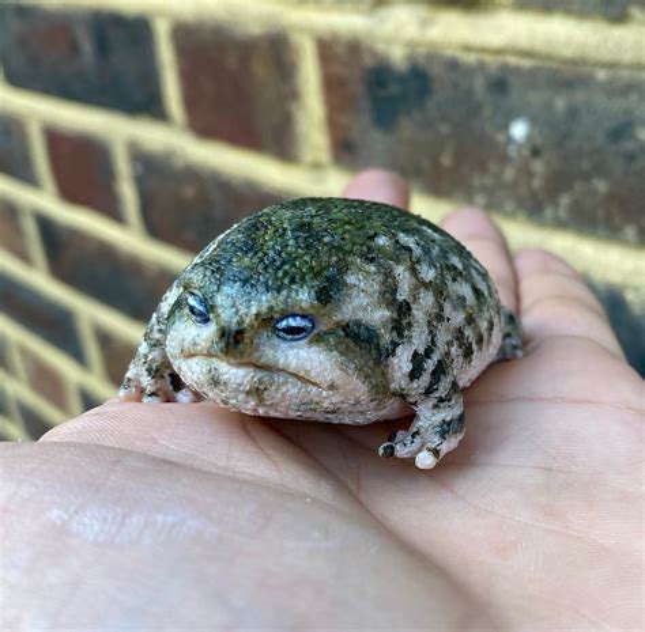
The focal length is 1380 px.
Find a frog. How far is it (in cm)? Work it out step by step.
Position in the image: (329, 322)
Opposite edges: (150, 322), (520, 328)
Size in pixels = √((520 - 150)² + (328 - 322)²) = 370 px
True size ≈ 6.0 cm
Depth = focal length × true size / size in pixels = 1380 × 6.0 / 370 = 22.4 cm
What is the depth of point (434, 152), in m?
0.291
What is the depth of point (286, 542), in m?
0.198
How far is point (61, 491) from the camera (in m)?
0.198
